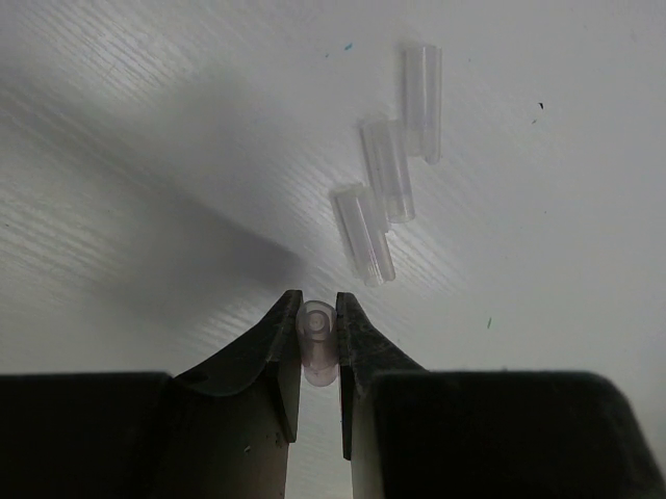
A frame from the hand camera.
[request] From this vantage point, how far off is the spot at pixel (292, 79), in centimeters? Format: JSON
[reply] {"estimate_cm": 14.0}
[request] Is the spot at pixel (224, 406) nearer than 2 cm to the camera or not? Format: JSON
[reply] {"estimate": false}
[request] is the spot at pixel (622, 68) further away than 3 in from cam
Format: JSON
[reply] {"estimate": true}
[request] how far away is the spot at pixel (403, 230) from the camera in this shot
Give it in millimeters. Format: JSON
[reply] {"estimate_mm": 173}
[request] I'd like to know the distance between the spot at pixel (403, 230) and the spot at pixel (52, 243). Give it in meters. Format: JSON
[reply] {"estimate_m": 0.127}
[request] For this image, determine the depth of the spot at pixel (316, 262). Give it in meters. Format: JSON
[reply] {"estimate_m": 0.163}
